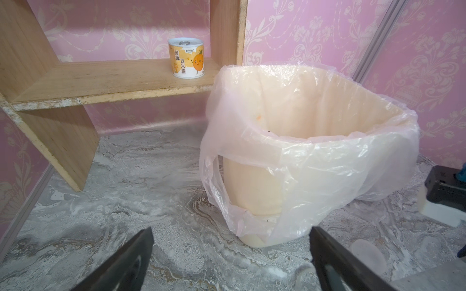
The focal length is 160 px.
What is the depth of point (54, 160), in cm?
32.2
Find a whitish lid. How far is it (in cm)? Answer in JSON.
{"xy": [180, 41], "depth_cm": 34.5}
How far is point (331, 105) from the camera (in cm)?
28.8
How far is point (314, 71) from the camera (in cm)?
29.9
